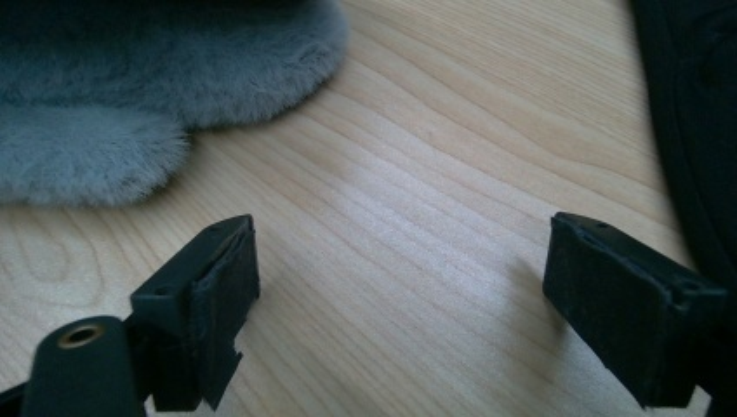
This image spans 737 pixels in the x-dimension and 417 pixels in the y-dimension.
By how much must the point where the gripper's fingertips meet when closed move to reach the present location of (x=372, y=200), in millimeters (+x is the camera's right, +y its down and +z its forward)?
(-7, -9, 4)

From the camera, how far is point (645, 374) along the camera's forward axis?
6.1 centimetres

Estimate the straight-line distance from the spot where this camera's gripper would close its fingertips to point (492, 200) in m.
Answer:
0.031

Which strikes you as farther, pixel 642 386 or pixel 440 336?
pixel 440 336

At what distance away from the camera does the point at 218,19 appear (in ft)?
0.432

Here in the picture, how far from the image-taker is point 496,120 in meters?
0.132

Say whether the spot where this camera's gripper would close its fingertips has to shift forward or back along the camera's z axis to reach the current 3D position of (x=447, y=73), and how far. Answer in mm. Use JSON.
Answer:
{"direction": "forward", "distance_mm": 31}

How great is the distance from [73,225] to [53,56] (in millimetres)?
55

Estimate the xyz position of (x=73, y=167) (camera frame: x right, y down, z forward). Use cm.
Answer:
(-8.2, -1.1, 10.5)

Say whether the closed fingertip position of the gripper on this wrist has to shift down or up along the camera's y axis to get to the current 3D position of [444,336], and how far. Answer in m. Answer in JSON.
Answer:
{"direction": "down", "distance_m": 0.026}

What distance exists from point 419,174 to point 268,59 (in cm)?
6.5

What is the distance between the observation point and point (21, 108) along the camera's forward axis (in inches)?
4.52

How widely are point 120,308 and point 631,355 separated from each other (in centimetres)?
11.6

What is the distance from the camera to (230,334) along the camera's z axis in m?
0.071

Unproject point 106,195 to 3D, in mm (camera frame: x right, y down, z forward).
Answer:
(-73, -4, 106)

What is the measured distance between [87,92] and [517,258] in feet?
0.464

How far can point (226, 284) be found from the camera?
2.76 inches

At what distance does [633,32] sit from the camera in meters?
0.156

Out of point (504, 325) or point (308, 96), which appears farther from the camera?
point (308, 96)

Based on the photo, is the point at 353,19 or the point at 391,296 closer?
the point at 391,296

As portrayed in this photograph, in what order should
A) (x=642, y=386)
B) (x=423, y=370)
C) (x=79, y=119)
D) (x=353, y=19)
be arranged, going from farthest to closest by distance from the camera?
(x=353, y=19) > (x=79, y=119) > (x=423, y=370) > (x=642, y=386)

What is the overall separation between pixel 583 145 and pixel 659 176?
0.025 meters

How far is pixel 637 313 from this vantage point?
0.062m

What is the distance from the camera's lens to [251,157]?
12.4 centimetres

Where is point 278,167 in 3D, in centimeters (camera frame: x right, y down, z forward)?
(-2.9, -1.3, 12.2)

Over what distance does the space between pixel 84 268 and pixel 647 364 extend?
0.436 ft

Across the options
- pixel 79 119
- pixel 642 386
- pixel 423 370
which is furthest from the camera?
pixel 79 119
